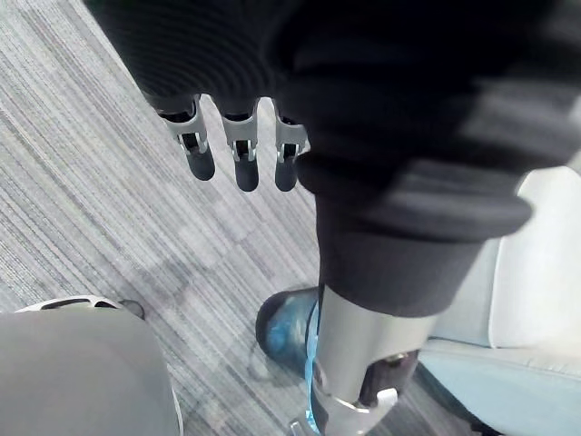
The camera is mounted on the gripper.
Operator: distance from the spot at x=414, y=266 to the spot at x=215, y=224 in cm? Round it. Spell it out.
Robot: sixty centimetres
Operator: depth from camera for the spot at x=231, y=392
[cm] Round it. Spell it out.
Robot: sixty centimetres
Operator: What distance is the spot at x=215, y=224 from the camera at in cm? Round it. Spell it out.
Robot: sixty-three centimetres
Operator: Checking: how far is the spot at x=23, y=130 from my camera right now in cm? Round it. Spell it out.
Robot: forty-nine centimetres
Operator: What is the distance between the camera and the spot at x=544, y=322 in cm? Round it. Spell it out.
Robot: fifty-five centimetres
